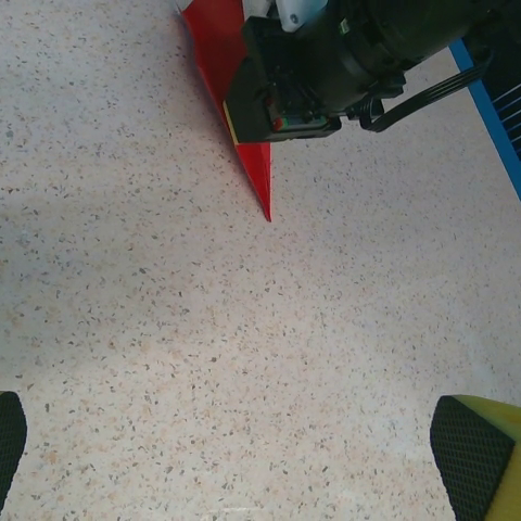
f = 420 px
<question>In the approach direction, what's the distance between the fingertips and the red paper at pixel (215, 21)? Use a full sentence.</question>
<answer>Depth-wise, along the approach, the red paper lies in front of the fingers by 31.7 centimeters.</answer>
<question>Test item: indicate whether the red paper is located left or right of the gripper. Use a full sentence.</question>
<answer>The side of the gripper that the red paper is on is the left.</answer>
